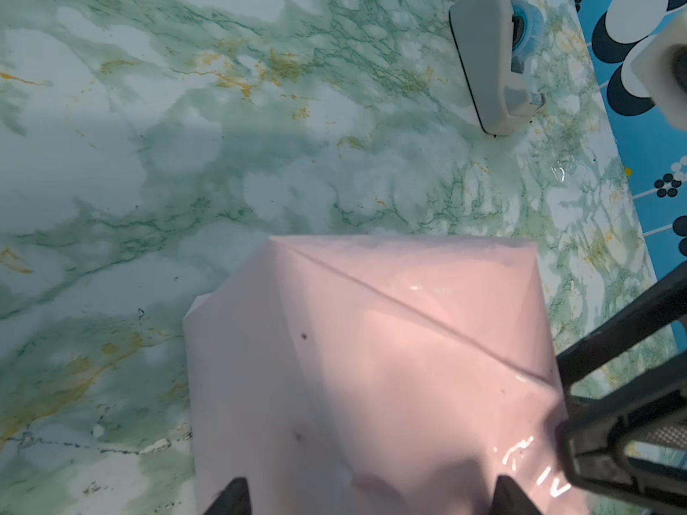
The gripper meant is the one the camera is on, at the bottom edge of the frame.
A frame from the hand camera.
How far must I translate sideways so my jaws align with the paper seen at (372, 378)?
right: 0.2 cm
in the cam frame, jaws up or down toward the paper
up
